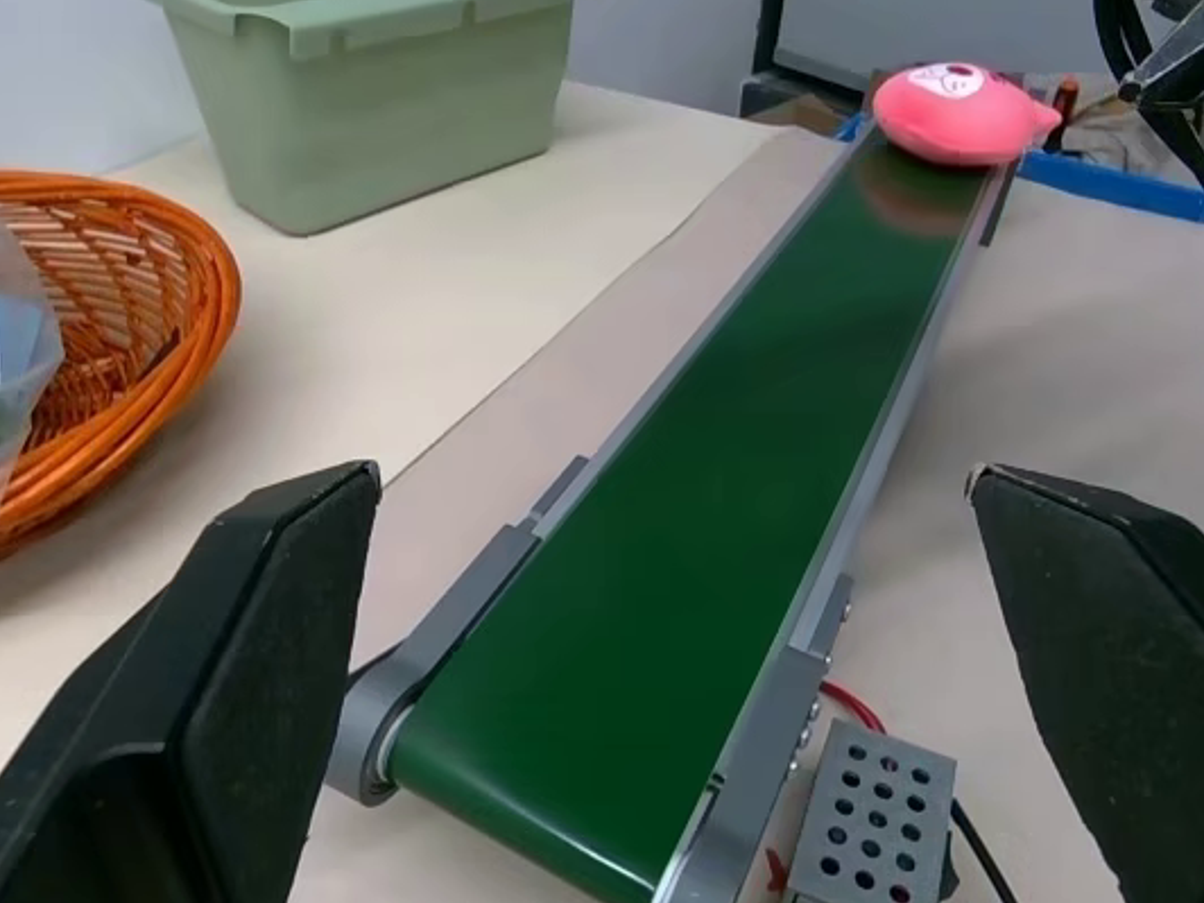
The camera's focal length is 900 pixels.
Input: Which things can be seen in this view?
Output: A conveyor belt, a pink toy, a woven basket, a green plastic bin, a perforated metal box, some wires and two dark gripper fingers are in view.
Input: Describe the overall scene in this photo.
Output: A small green conveyor belt runs diagonally across a pale tabletop, with a pink toy resting at its far end. A woven basket and a light green plastic bin sit to the left of the belt. Two dark gripper fingers frame the view in the foreground.
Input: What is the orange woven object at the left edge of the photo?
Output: A wicker basket
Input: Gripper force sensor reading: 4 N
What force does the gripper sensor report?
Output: 4 N
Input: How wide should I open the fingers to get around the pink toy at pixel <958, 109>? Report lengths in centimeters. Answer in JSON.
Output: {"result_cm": 6.3}
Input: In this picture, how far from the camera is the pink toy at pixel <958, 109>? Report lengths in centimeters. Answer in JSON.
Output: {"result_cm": 51.4}
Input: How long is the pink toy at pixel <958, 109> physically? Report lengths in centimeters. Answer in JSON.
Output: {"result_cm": 9.8}
